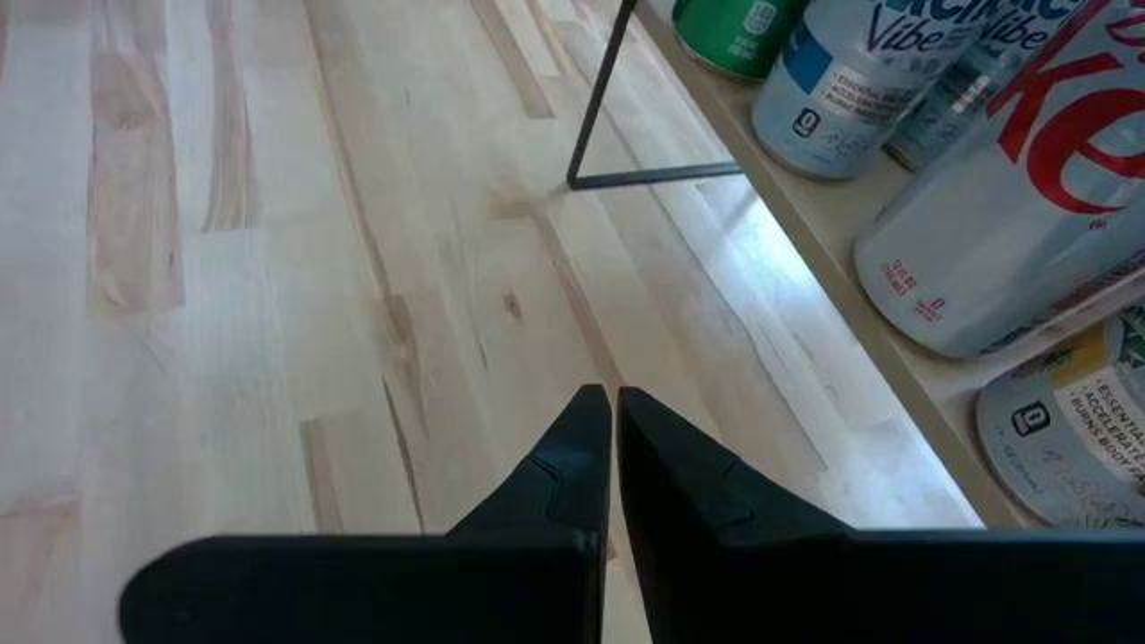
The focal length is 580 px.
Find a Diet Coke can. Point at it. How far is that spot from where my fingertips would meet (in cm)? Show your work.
Where the fingertips would meet: at (625, 416), depth ~ 10.9 cm
Diet Coke can: at (1008, 235), depth ~ 16.5 cm
Forward = object depth - fingertip depth = 16.5 - 10.9 = 5.6 cm
Right of the fingertips ~ 11.5 cm
Down from the fingertips ~ -4.2 cm
Distance = sqrt(forward**2 + right**2 + down**2) = sqrt(5.6**2 + 11.5**2 + (-4.2)**2) = 13.5 cm
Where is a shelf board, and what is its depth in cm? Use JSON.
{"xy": [820, 211], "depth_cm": 24.0}
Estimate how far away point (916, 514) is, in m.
0.344
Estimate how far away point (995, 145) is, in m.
0.164
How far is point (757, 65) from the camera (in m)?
0.267
